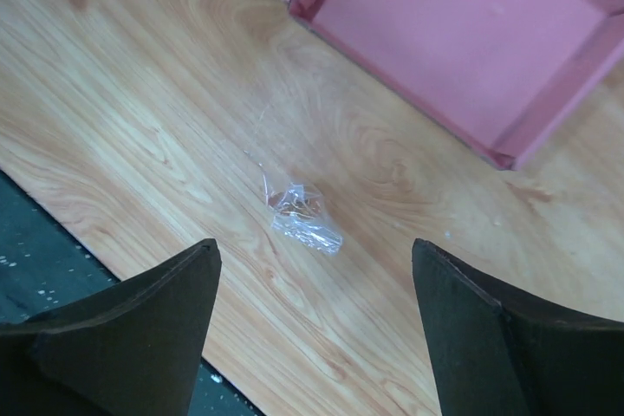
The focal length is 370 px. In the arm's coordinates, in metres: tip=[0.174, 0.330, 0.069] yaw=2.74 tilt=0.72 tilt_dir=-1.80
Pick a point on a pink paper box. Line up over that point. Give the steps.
Pink paper box: pixel (494, 62)
Where the gripper would land: (322, 221)
Gap right in the picture ~ 0.083 m
Gap up in the picture ~ 0.080 m
Picture right, in the arm's axes = (cos(yaw), sin(yaw)) = (cos(2.74), sin(2.74)) = (-0.920, 0.391)
Picture up, in the arm's axes = (-sin(yaw), cos(yaw)) = (-0.391, -0.920)
Move = gap right * picture right + gap up * picture up = 0.083 * (-0.920, 0.391) + 0.080 * (-0.391, -0.920) = (-0.108, -0.041) m
Goal = tip + move = (0.174, 0.330) + (-0.108, -0.041) = (0.066, 0.289) m
Distance to move = sqrt((-0.108)**2 + (-0.041)**2) = 0.116 m
Lined up to begin with (within 0.02 m)? 0.116 >= 0.02, so no
